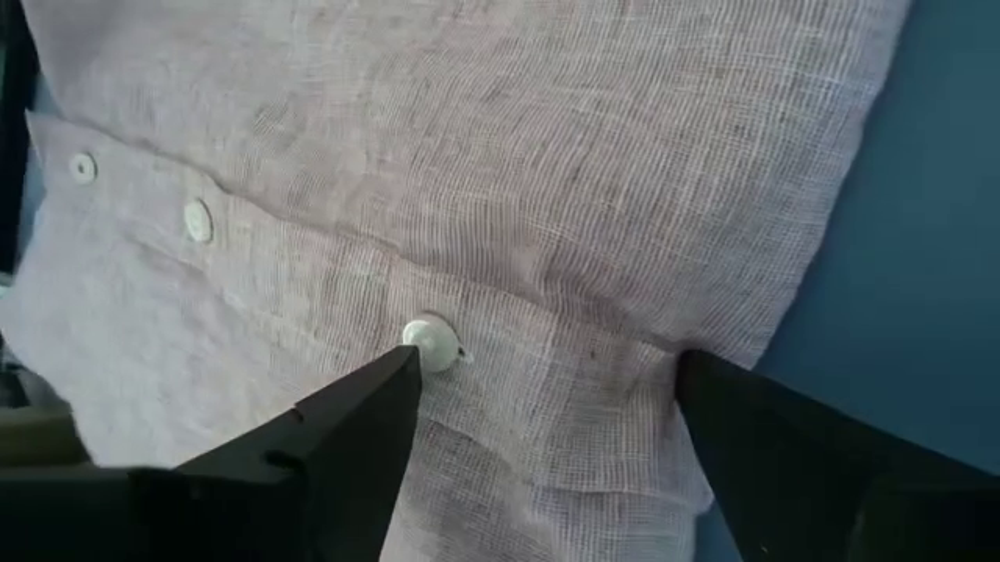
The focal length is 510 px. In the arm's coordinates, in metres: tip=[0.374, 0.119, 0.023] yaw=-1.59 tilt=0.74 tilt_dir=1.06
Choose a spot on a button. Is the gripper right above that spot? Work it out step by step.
Button: at (430, 336)
Spot straight below the gripper: (550, 369)
Offset right in the image ≈ -0.024 m
Offset up in the image ≈ 0.007 m
Image right, in the arm's axes = (cos(yaw), sin(yaw)) = (cos(-1.59), sin(-1.59)) = (-0.019, -1.000)
Image up, in the arm's axes = (-sin(yaw), cos(yaw)) = (1.000, -0.019)
Move = offset right * image right + offset up * image up = -0.024 * (-0.019, -1.000) + 0.007 * (1.000, -0.019) = (0.007, 0.024) m
Target = tip + move = (0.374, 0.119) + (0.007, 0.024) = (0.381, 0.143) m
Length of the move = sqrt(0.007^2 + 0.024^2) = 0.025 m
Lined up (within 0.02 m)? 0.025 >= 0.02, so no
